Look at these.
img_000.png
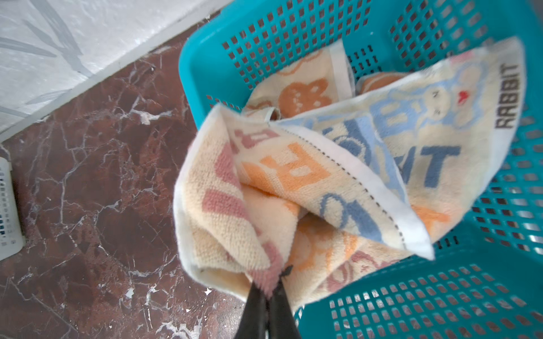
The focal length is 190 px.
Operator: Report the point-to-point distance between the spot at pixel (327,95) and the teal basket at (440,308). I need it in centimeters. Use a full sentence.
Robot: The actual distance between the spot at pixel (327,95) and the teal basket at (440,308) is close to 23.6 cm.
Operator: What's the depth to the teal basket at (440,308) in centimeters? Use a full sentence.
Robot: The camera is separated from the teal basket at (440,308) by 18.8 cm.
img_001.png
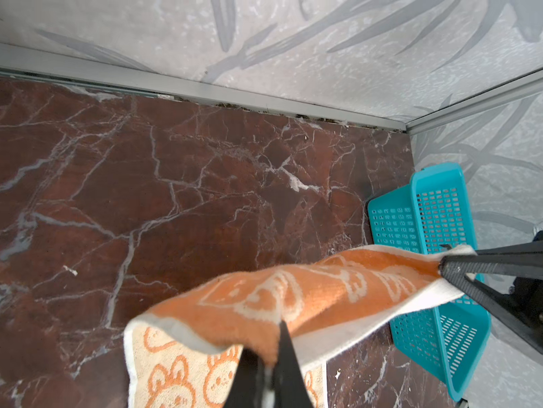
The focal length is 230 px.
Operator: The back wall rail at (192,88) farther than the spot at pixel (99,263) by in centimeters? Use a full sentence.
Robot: The depth of the back wall rail at (192,88) exceeds that of the spot at pixel (99,263) by 8.7 cm.
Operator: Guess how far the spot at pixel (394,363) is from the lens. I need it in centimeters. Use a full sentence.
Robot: Measured from the camera, the spot at pixel (394,363) is 46.3 cm away.
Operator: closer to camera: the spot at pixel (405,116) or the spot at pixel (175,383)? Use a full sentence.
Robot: Between the spot at pixel (405,116) and the spot at pixel (175,383), the one more in the foreground is the spot at pixel (175,383).
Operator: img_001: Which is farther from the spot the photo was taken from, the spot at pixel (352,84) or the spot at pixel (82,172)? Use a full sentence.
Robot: Comparing the spot at pixel (352,84) with the spot at pixel (82,172), the object at greater depth is the spot at pixel (352,84).
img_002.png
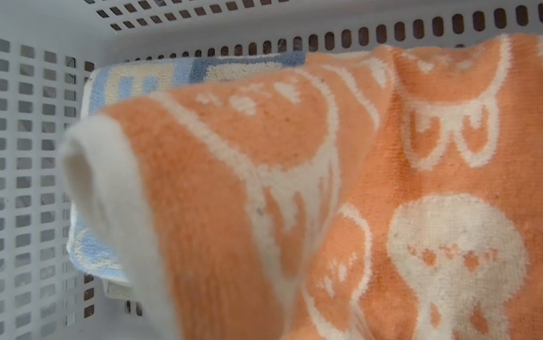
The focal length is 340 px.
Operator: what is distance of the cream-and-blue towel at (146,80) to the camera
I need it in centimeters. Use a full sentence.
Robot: Looking through the camera, the cream-and-blue towel at (146,80) is about 16.3 cm away.
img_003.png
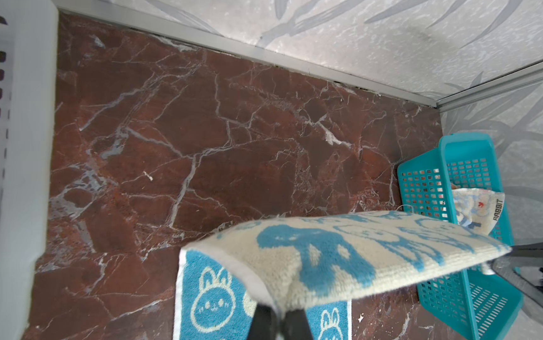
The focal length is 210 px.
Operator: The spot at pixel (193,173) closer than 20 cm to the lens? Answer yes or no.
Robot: no
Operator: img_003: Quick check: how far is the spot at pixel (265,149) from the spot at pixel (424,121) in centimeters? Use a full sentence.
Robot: The straight-line distance between the spot at pixel (265,149) and the spot at pixel (424,121) is 47.8 cm.
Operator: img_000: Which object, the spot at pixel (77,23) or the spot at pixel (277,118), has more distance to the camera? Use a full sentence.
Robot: Between the spot at pixel (77,23) and the spot at pixel (277,118), the greater distance from the camera belongs to the spot at pixel (77,23).
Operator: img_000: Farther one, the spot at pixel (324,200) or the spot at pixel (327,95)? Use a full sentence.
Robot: Comparing how far the spot at pixel (324,200) and the spot at pixel (327,95) are from the camera, the farther is the spot at pixel (327,95).
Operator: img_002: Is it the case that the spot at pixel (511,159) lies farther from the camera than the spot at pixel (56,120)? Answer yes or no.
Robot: no
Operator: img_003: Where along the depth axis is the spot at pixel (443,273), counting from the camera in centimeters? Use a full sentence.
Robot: The spot at pixel (443,273) appears at a camera distance of 12.1 cm.
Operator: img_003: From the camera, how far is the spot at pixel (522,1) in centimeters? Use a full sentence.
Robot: In camera coordinates, the spot at pixel (522,1) has a depth of 29.6 cm.
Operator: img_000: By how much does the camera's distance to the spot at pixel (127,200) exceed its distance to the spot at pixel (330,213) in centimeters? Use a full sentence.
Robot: From the viewpoint, the spot at pixel (127,200) is farther than the spot at pixel (330,213) by approximately 24.1 cm.
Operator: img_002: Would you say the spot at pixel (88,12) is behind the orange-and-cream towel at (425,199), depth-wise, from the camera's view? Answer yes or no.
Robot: yes
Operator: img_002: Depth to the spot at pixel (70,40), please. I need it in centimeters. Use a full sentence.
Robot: From where the picture was taken, the spot at pixel (70,40) is about 19.9 cm away.
